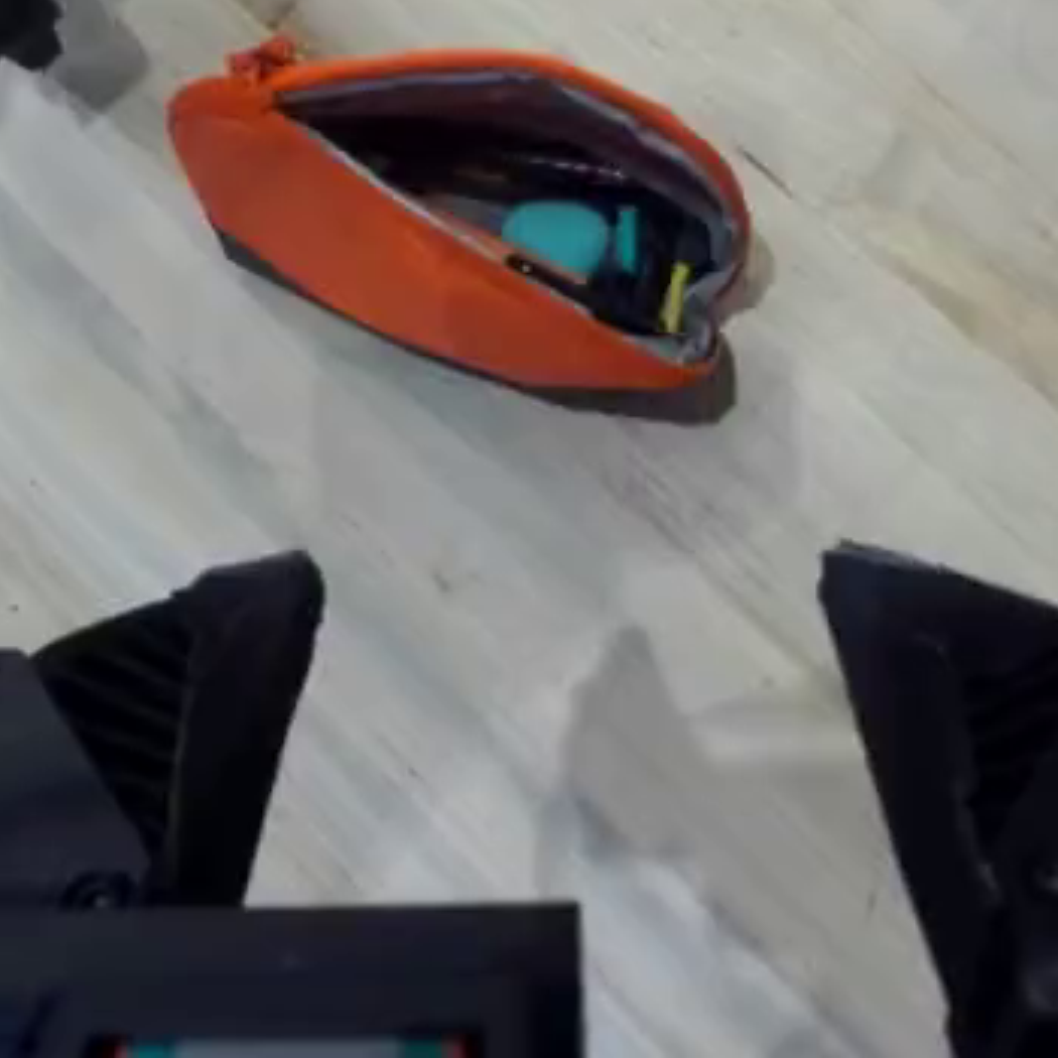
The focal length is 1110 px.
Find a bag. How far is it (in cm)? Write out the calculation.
Pixel: (373, 249)
Opposite edges: (415, 352), (515, 53)
Span in pixels = sqrt((515 - 415)^2 + (352 - 53)^2) = 315 px
True span ≈ 11.3 cm
Depth = focal length * true span / span in pixels = 1110 * 11.3 / 315 = 39.8 cm
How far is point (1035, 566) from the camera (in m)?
0.407
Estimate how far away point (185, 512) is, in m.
0.477
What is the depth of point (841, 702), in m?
0.416
